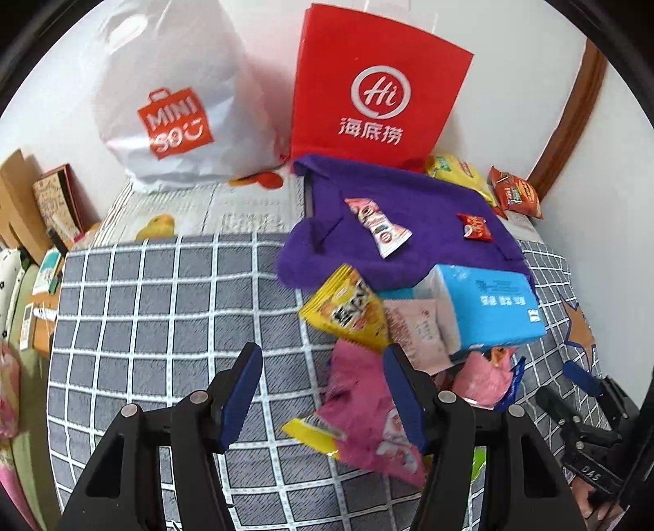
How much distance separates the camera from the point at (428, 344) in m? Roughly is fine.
Approximately 0.20 m
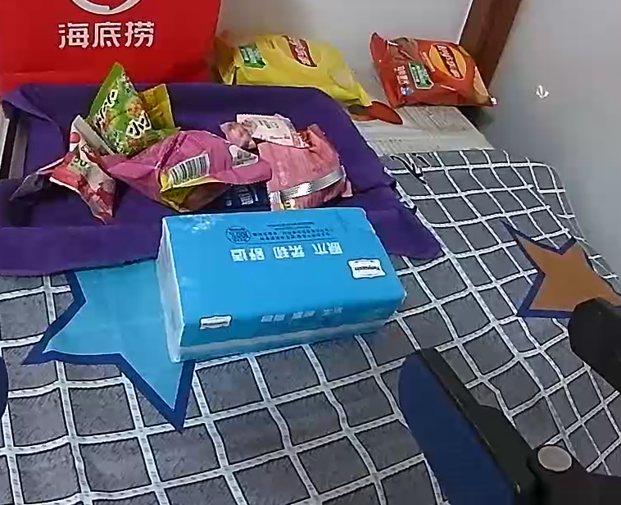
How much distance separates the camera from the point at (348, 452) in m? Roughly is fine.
Approximately 0.31 m
